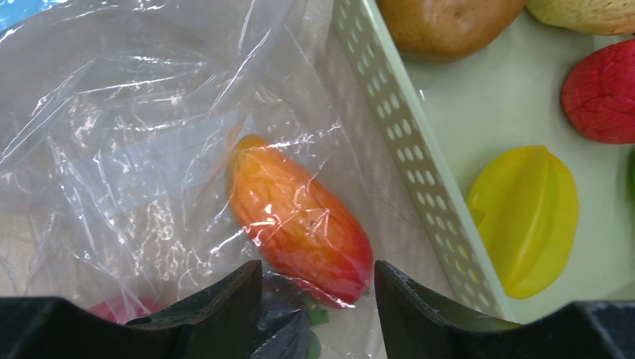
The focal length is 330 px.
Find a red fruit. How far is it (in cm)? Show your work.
Pixel: (598, 89)
Opposite edges: (597, 51), (597, 140)
Apparent size = 140 − 51 = 89 px
True size ≈ 5.8 cm
Depth = focal length × true size ÷ apparent size = 330 × 5.8 ÷ 89 = 21.5 cm
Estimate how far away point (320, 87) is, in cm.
22.0
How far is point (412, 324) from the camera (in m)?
0.087
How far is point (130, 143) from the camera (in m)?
0.208
